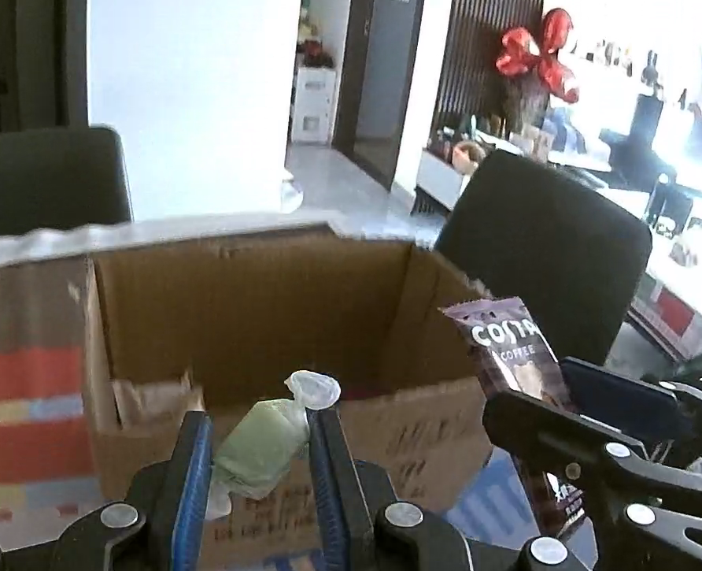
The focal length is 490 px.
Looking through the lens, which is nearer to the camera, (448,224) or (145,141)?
(448,224)

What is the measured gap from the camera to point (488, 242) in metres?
0.85

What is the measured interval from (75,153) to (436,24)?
228.9 centimetres

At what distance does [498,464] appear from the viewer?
1.259 ft

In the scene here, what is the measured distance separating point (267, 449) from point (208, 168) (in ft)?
4.58

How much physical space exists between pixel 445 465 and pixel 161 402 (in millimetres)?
197

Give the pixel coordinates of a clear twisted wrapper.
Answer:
(266,449)

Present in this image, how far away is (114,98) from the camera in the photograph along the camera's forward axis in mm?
1147

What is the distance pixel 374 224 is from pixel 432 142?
55.3cm

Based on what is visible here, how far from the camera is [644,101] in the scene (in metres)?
3.01

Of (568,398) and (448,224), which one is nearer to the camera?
(568,398)

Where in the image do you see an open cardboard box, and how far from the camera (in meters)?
(119, 450), 0.165 meters

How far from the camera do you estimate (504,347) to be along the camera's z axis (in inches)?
6.35

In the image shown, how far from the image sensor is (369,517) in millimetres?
82

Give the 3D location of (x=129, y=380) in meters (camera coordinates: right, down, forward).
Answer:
(-0.159, 0.069, 0.320)

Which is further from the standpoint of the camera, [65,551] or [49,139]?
[49,139]

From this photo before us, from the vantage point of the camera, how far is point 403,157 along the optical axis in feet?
9.29

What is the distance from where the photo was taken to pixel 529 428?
0.430 ft

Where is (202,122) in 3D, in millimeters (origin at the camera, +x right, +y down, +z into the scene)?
(-418, -481, 1309)
